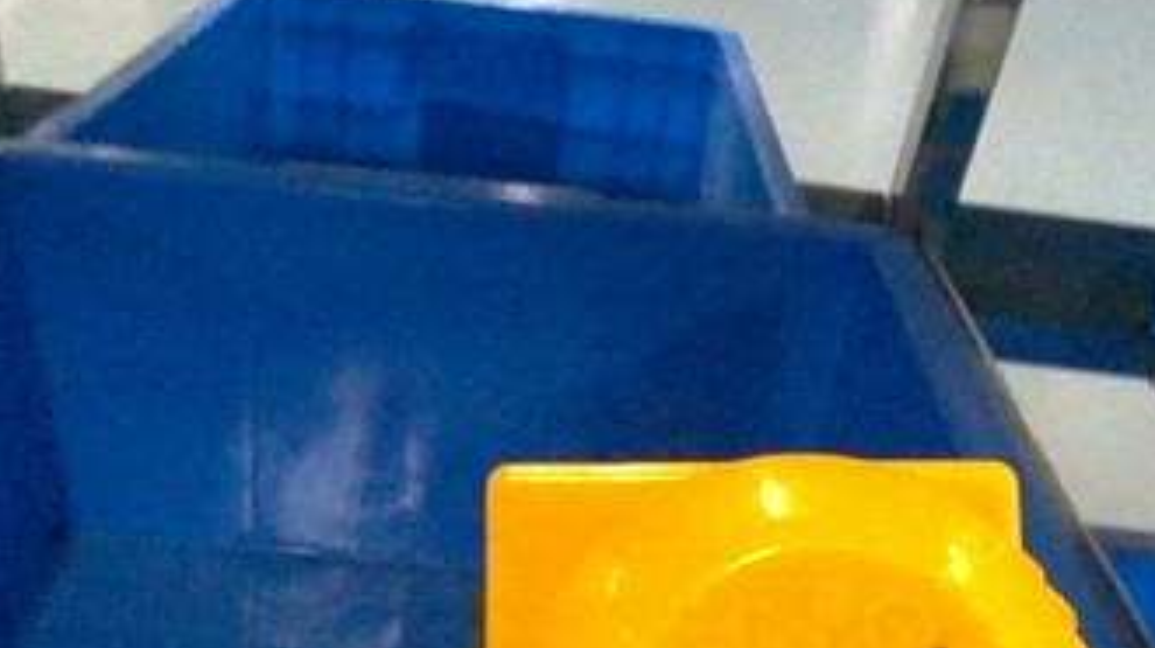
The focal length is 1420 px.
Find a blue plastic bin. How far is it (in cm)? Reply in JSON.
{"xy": [295, 71], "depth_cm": 96.9}
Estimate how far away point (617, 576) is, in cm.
7.2
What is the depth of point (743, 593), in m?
0.068
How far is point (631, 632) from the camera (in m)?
0.069
